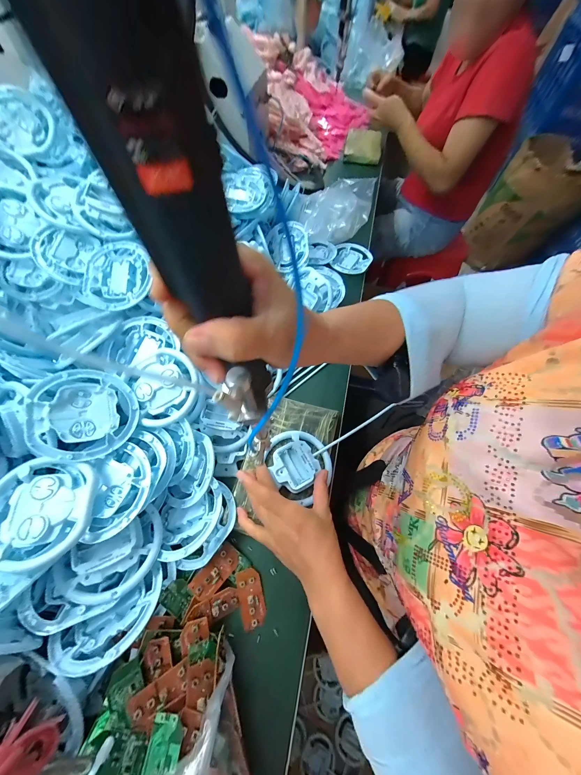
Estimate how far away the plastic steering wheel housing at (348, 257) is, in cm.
60.4
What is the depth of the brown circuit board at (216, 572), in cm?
31.2
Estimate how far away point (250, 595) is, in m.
0.312
